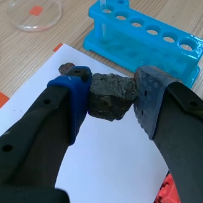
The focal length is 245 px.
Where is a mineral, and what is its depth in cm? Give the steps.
Position in the image: (107, 94)
Opposite edges: (88, 93), (134, 101)
Size in pixels = √((134 - 88)² + (101 - 93)²) = 47 px
Real size ≈ 2.5 cm
Depth = focal length × real size / size in pixels = 245 × 2.5 / 47 = 13.0 cm
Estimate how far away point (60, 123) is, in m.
0.10
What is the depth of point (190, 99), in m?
0.10
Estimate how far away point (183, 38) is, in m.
0.28
